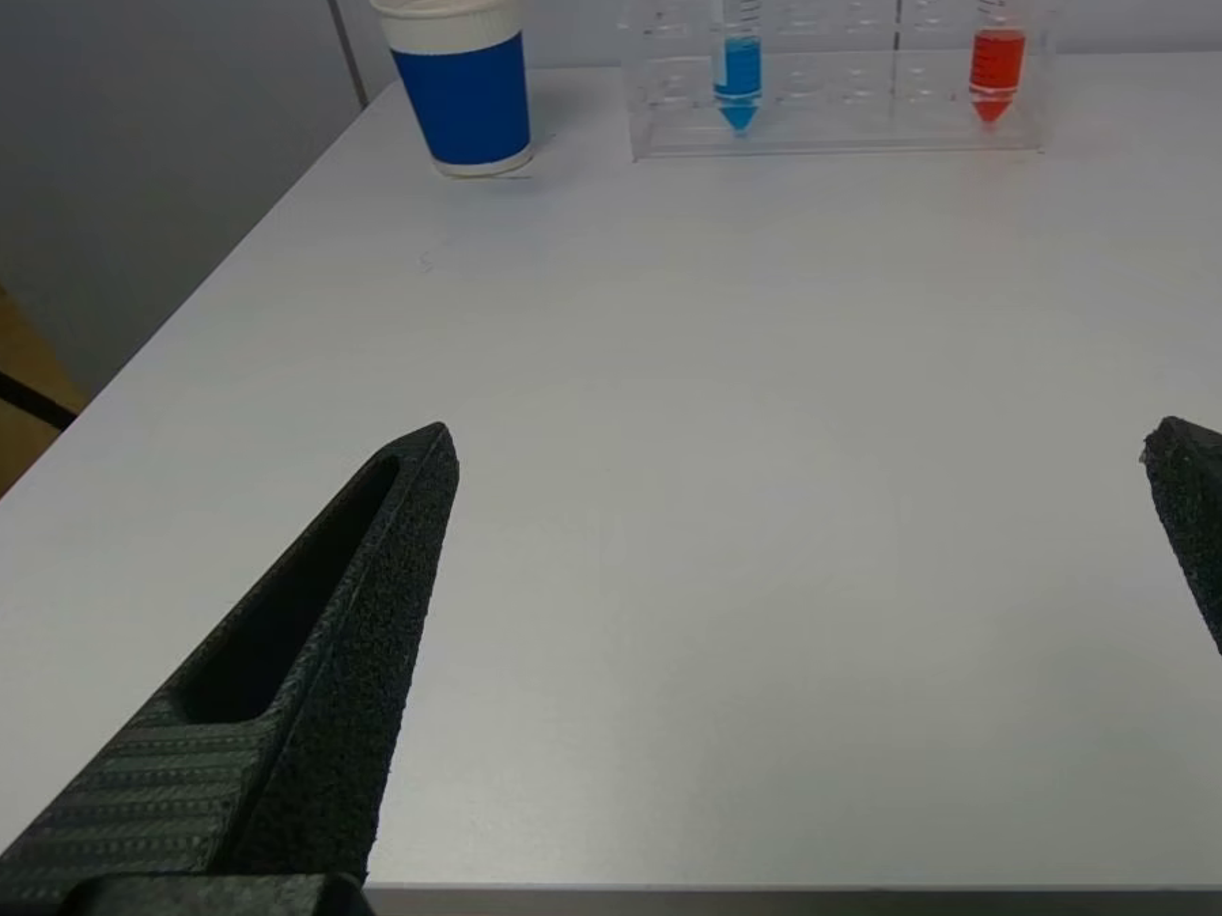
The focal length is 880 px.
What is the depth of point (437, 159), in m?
0.506
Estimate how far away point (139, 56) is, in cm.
70.4
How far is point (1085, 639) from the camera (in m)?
0.253
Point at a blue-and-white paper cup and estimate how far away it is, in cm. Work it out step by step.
Position in the image: (458, 76)
Opposite edges: (406, 85), (525, 75)
Apparent size = √((525 − 406)² + (85 − 75)²) = 119 px
Physical size ≈ 6.3 cm
Distance = focal length × physical size ÷ apparent size = 880 × 6.3 ÷ 119 = 46.6 cm
